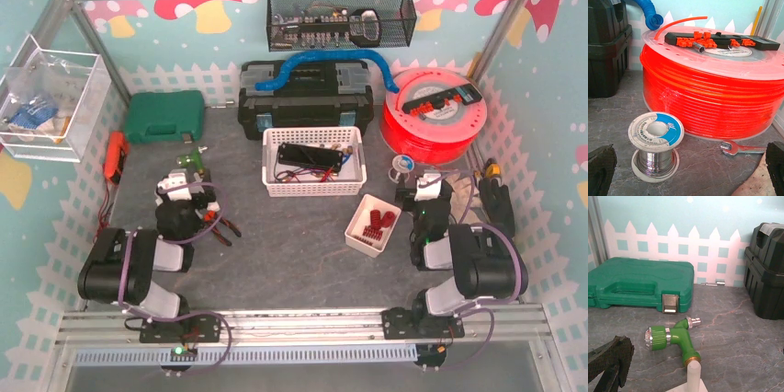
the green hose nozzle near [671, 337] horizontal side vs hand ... left
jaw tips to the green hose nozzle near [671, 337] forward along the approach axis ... 5.4 in
